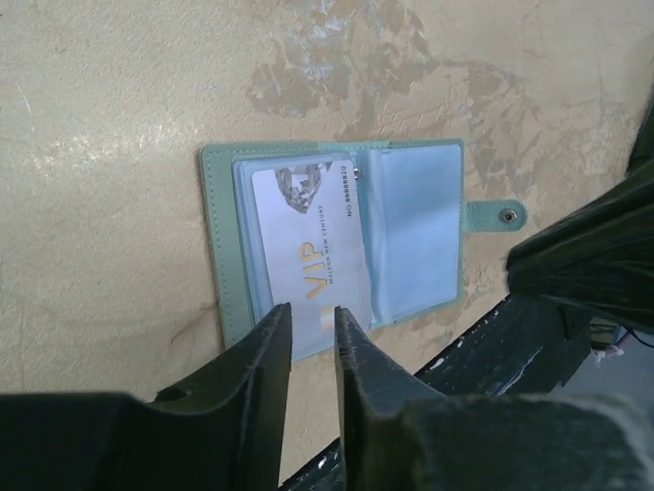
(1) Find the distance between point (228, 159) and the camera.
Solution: Roughly 0.168 m
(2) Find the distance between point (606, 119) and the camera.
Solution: Roughly 0.404 m
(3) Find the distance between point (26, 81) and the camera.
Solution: Roughly 0.129 m
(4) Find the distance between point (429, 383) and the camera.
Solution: Roughly 0.263 m
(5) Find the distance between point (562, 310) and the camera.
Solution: Roughly 0.366 m
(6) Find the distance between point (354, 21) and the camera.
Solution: Roughly 0.205 m
